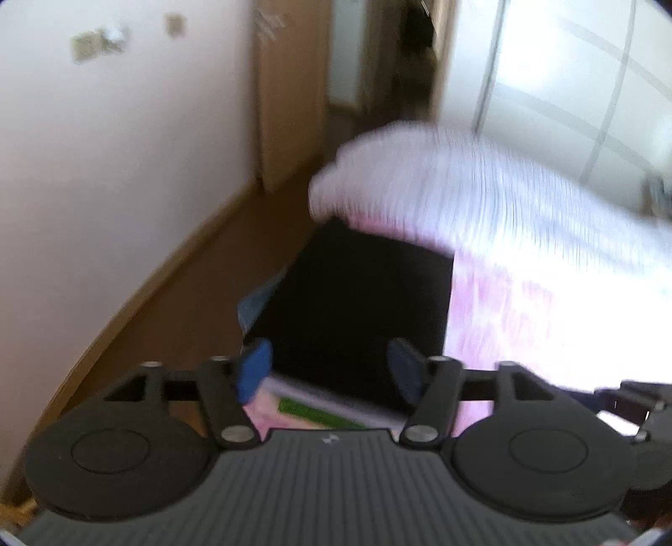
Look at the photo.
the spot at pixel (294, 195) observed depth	1.91 meters.
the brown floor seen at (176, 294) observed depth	1.31 meters.
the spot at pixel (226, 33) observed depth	1.13 meters.
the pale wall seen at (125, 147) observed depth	0.93 meters.
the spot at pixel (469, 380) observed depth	0.08 meters.
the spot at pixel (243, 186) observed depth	1.82 meters.
